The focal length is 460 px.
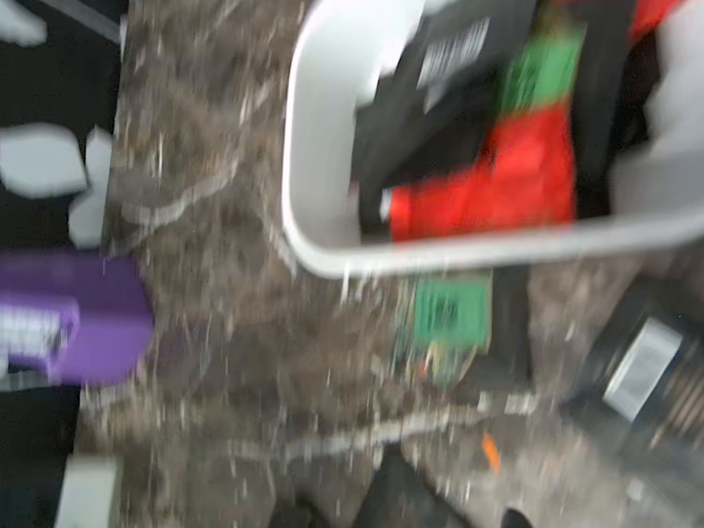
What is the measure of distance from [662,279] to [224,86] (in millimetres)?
410

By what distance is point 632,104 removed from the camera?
0.193m

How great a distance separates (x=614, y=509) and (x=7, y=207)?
0.657 m

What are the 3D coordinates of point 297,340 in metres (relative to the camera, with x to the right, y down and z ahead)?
(-0.038, 0.053, 0.351)

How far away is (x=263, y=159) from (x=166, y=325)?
0.618ft

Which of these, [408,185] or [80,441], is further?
[80,441]

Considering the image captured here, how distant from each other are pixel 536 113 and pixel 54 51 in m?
0.639

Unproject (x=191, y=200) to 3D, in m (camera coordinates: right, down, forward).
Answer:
(-0.156, -0.059, 0.477)

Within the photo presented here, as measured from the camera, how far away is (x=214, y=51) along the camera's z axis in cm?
48.6

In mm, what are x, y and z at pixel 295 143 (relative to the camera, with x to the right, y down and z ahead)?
(-33, -68, 285)

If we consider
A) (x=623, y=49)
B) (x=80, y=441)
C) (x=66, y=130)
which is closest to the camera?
(x=623, y=49)

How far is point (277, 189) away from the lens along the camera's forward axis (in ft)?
1.278

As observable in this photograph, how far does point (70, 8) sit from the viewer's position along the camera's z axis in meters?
0.624

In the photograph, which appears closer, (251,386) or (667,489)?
(667,489)

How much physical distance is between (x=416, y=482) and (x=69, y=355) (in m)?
0.364

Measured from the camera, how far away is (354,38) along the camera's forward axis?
0.295 meters

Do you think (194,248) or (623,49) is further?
(194,248)

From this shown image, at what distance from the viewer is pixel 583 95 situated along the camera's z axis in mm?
182

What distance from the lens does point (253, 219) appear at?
407 millimetres

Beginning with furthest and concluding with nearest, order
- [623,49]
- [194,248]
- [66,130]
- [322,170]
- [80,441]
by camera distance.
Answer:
[66,130], [80,441], [194,248], [322,170], [623,49]

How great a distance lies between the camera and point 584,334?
0.704ft

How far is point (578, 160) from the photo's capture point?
0.182 m

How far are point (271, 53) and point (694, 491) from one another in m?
0.416
